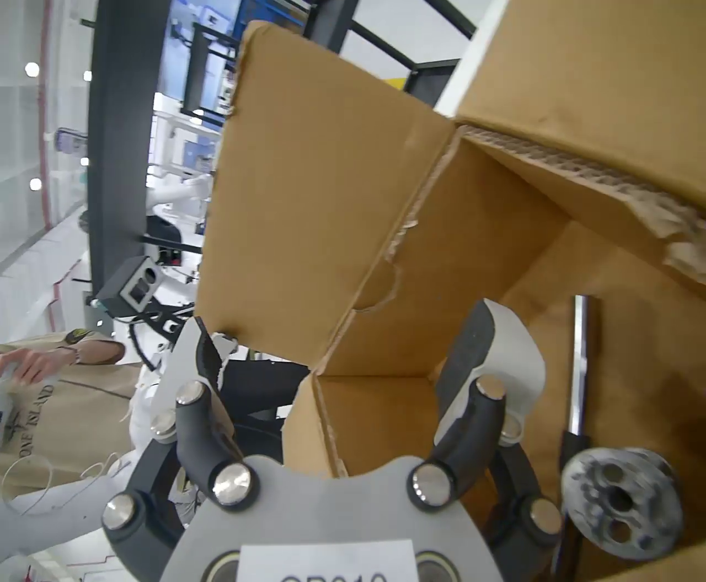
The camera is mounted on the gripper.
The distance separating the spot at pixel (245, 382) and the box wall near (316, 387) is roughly 630mm.
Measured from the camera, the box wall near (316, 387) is 246mm away.
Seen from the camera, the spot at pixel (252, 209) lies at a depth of 167mm.
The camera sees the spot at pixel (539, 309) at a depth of 224mm.
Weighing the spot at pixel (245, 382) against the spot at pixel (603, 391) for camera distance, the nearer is the spot at pixel (603, 391).
